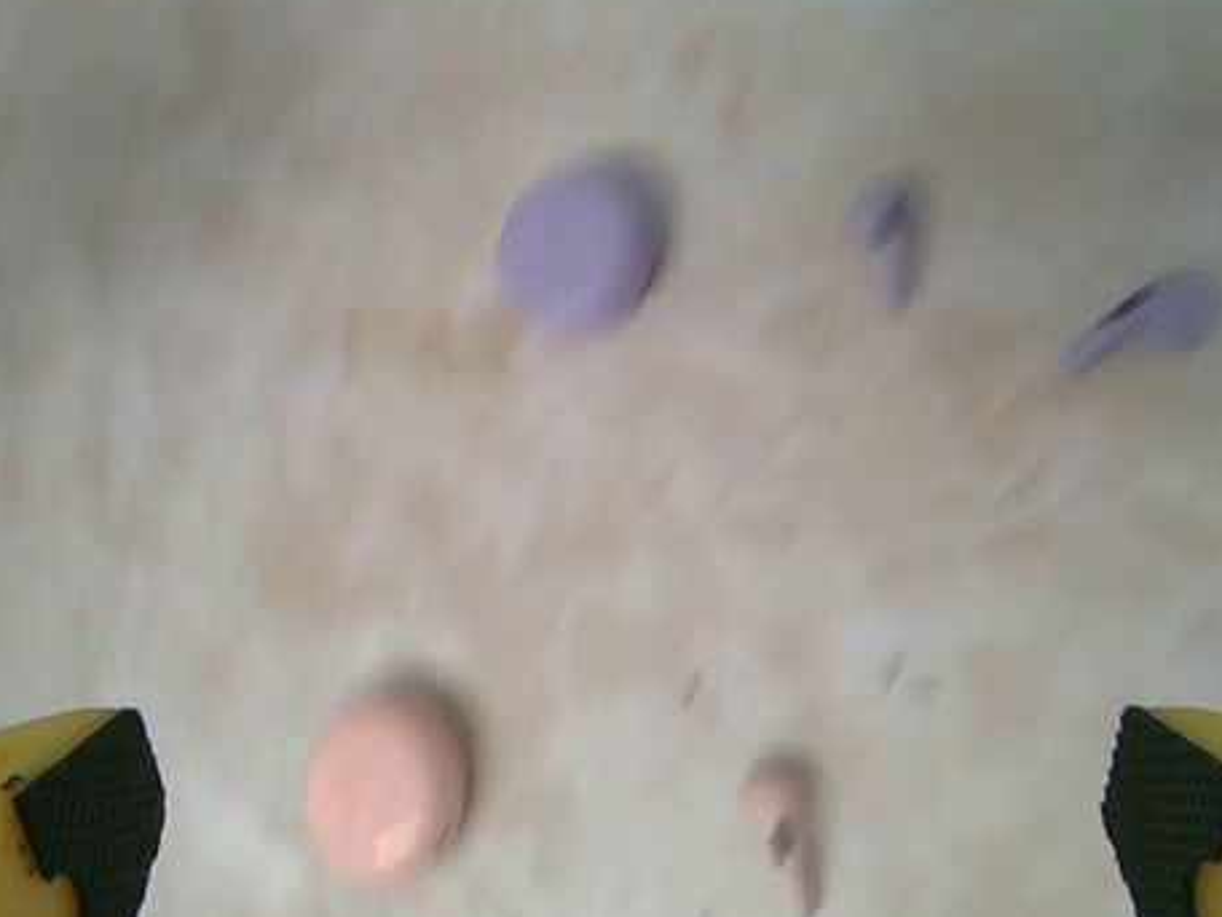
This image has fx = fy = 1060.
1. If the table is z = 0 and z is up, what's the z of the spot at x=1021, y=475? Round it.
About 0 cm.
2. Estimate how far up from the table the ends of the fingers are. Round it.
About 17 cm.
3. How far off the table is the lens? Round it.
About 26 cm.
